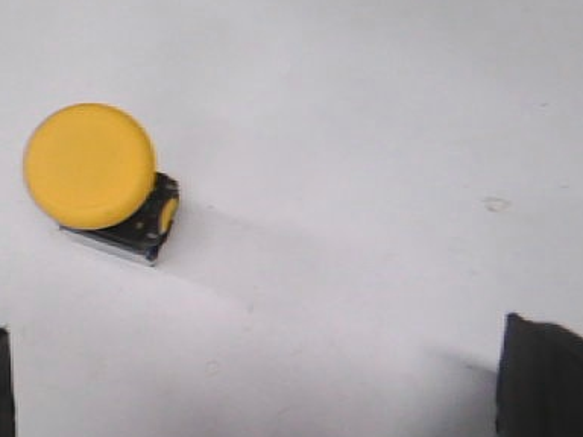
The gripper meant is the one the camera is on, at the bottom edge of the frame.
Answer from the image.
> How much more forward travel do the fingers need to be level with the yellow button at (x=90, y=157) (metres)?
roughly 0.107 metres
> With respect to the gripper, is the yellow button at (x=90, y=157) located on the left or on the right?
left
